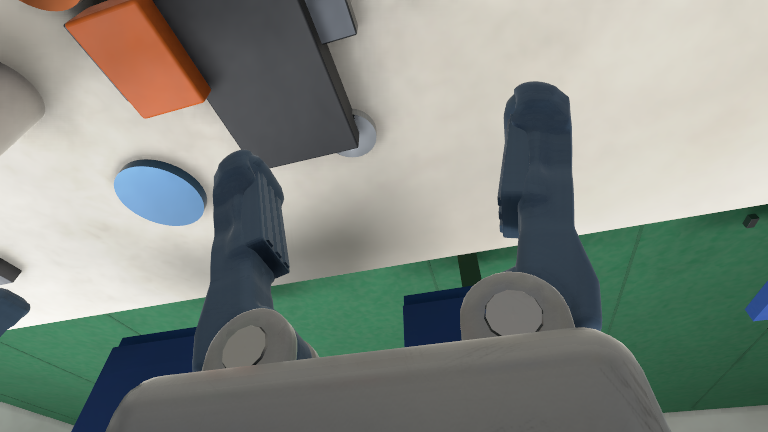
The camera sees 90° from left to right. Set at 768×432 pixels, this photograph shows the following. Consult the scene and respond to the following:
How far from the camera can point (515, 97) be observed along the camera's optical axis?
0.333 feet

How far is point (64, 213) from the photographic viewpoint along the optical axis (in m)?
0.481

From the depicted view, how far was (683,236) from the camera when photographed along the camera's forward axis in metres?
1.824

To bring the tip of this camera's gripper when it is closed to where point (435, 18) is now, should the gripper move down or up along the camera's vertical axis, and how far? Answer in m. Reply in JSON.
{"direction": "up", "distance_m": 0.139}

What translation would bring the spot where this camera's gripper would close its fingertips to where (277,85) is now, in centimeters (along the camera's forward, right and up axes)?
(19.9, -8.8, 8.7)

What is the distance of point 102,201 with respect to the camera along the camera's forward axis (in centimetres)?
46.5

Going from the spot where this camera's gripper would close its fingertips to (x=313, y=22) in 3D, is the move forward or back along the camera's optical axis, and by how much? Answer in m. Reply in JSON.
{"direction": "forward", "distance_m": 0.177}

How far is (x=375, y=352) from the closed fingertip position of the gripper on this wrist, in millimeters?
80

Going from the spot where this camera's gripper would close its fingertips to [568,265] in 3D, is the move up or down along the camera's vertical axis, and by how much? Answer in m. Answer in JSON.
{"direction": "down", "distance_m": 0.031}

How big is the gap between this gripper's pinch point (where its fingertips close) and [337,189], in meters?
0.335

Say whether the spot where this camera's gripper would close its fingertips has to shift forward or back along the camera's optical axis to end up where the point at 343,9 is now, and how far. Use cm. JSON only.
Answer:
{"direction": "forward", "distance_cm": 17.0}

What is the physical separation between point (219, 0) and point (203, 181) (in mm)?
223

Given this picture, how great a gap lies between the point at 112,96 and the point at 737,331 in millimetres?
3498

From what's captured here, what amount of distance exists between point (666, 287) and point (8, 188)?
267.4cm

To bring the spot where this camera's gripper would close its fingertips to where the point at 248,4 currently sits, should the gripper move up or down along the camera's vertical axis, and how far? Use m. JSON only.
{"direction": "up", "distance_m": 0.129}

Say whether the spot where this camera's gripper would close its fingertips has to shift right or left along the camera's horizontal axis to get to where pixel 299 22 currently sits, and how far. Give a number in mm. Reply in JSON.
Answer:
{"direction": "left", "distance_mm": 62}

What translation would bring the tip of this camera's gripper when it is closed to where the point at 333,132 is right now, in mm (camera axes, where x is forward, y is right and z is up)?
(233, -46, 55)

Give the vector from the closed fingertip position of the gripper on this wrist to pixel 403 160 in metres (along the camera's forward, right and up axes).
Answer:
(0.299, 0.022, 0.039)

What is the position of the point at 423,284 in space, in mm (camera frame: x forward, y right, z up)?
(2122, 218, -378)

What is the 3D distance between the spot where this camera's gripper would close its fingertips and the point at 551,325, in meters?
0.077
